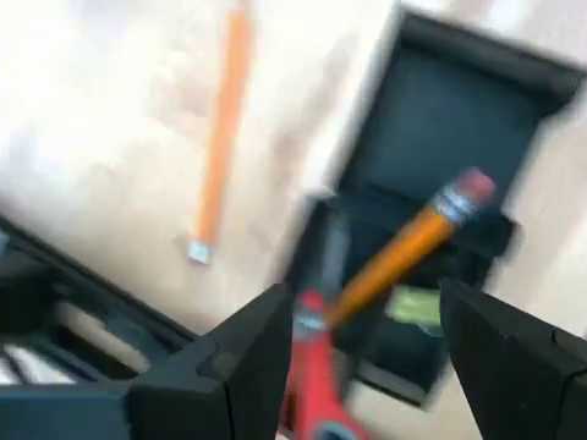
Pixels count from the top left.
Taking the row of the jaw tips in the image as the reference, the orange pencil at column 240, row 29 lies above it.
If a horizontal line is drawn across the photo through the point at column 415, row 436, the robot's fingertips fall above it.
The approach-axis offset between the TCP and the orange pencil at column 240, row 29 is 19 centimeters.
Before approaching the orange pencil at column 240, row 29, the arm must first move 7 centimeters left and 9 centimeters up.
